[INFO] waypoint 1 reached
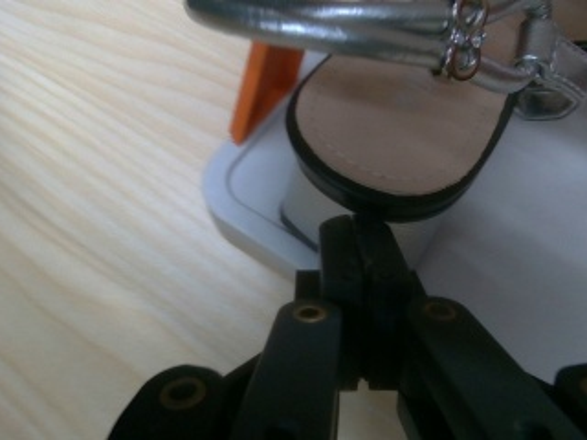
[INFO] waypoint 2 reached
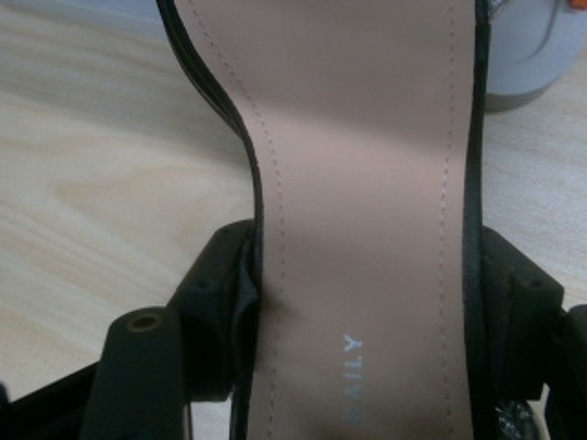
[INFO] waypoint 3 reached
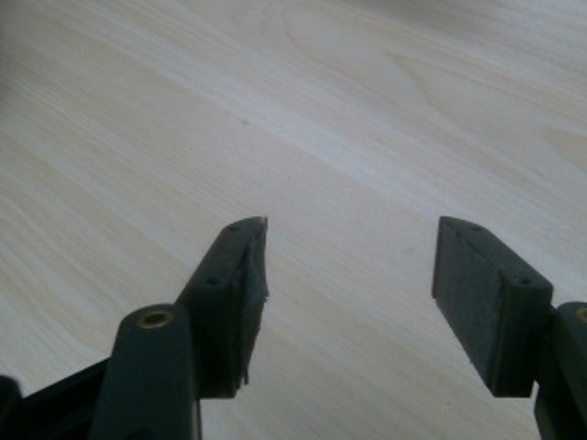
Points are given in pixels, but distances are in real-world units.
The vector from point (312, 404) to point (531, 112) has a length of 6.5 inches.
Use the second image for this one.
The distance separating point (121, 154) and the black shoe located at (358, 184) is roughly 4.4 inches.
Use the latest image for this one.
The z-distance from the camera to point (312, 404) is 6.7 inches.
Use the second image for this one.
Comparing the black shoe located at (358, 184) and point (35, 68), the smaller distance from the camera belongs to the black shoe located at (358, 184).
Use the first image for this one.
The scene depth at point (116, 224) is 6.2 inches.
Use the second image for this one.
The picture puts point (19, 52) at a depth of 6.8 inches.
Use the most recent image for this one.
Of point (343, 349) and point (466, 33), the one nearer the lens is point (343, 349).
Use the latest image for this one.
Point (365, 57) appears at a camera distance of 8.2 inches.
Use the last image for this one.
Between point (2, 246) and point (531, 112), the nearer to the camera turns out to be point (531, 112).
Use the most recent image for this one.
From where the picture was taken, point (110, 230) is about 8.5 inches away.
